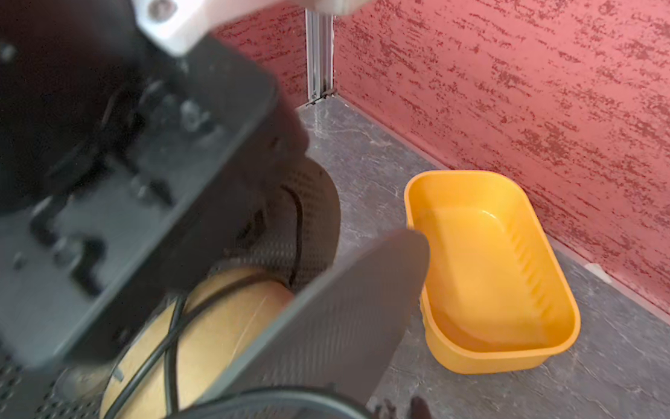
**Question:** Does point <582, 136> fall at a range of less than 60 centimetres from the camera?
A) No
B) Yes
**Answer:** B

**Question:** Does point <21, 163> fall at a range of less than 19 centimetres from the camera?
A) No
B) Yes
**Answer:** B

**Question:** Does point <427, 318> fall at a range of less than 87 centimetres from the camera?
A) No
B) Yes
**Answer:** B

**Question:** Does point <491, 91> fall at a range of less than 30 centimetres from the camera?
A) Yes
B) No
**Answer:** B

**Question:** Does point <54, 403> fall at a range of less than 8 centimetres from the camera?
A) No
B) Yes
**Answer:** A

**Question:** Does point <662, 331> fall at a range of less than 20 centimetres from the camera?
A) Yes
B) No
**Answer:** B

